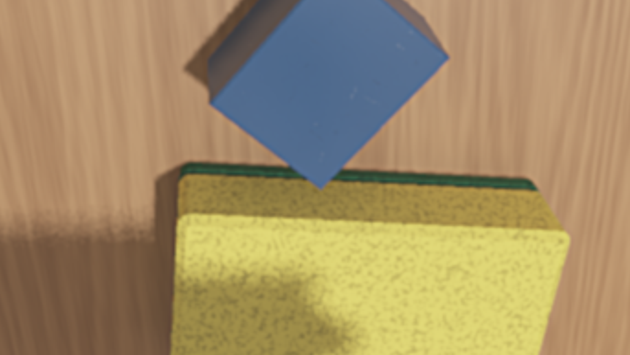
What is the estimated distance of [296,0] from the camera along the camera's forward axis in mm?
202

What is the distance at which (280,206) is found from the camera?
228 mm

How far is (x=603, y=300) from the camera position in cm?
27.7

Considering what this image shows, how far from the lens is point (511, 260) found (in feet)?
0.761

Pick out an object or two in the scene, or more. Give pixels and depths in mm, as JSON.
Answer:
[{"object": "block", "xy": [322, 61], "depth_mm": 206}, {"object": "sponge", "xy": [359, 295], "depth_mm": 232}]

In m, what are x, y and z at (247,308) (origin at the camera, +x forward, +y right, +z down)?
(0.231, -0.016, 0.031)

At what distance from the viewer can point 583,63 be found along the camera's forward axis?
0.244 metres

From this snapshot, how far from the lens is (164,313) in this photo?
26.5 cm

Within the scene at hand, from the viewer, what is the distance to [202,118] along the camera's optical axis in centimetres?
24.0

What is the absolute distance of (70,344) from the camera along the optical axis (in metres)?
0.266
